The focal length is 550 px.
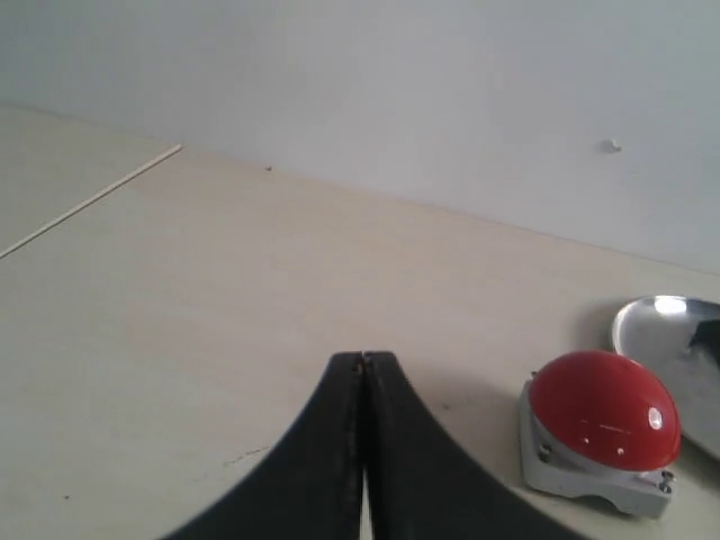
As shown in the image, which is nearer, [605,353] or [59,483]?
[59,483]

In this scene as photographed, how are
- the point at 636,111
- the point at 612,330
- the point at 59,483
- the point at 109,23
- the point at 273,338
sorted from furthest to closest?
1. the point at 109,23
2. the point at 636,111
3. the point at 612,330
4. the point at 273,338
5. the point at 59,483

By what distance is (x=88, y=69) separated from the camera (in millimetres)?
724

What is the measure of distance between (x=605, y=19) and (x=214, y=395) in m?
0.52

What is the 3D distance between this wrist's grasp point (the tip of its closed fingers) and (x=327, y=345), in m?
0.33

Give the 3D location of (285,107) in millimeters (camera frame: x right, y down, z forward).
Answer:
(-91, -171, 688)

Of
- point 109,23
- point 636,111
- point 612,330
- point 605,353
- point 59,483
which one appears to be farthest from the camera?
point 109,23

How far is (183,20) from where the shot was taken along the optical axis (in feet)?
2.18

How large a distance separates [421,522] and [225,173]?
673mm

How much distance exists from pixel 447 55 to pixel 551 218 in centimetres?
23.5

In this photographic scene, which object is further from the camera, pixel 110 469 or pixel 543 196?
pixel 543 196

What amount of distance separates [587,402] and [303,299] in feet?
0.80

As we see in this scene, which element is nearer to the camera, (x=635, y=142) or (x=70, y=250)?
(x=70, y=250)

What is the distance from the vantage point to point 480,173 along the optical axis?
674mm

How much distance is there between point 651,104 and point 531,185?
149 millimetres

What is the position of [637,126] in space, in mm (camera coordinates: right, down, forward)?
(305, -129, 610)

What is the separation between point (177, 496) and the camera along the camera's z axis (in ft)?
1.02

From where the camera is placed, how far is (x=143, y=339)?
1.361 feet

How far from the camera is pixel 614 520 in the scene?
342mm

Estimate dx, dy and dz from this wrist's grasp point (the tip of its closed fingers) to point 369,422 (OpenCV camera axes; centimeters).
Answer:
(0.0, -0.2, -2.5)

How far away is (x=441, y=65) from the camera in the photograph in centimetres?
62.2

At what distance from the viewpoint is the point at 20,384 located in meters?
0.36

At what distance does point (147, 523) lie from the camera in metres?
0.29

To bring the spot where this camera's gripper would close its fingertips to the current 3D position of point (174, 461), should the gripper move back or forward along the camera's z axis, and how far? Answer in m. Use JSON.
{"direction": "forward", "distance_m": 0.209}

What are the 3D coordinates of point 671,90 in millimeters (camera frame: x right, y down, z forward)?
(327, -162, 585)

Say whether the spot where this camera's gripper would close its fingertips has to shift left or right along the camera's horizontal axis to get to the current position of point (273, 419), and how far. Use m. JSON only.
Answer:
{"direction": "left", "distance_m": 0.058}

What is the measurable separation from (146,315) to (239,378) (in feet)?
0.33
